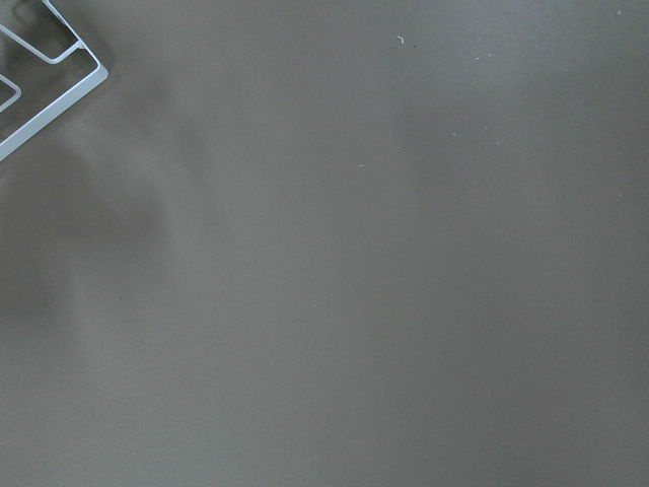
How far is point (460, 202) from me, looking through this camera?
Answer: 352 mm or so.
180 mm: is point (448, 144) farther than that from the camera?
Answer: Yes
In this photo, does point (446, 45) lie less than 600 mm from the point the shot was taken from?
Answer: Yes
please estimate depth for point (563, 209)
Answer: About 352 mm.
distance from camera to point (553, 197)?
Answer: The camera is 353 mm from point (553, 197).
